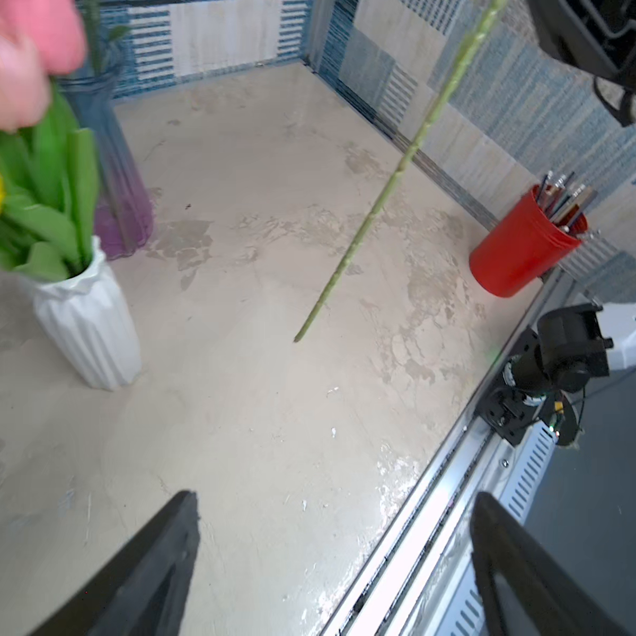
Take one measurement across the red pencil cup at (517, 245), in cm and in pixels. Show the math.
Actual span: about 14.8 cm
Edges: (476, 279), (549, 221)
Span in the image = sqrt((549 - 476)^2 + (279 - 221)^2) = 93 px
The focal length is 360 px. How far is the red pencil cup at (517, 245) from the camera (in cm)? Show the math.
Distance = focal length * actual span / span in the image = 360 * 14.8 / 93 = 57.3 cm
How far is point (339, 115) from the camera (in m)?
0.767
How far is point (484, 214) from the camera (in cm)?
76.0
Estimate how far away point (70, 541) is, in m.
0.313
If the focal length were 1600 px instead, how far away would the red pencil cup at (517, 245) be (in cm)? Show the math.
Distance = focal length * actual span / span in the image = 1600 * 14.8 / 93 = 254.6 cm
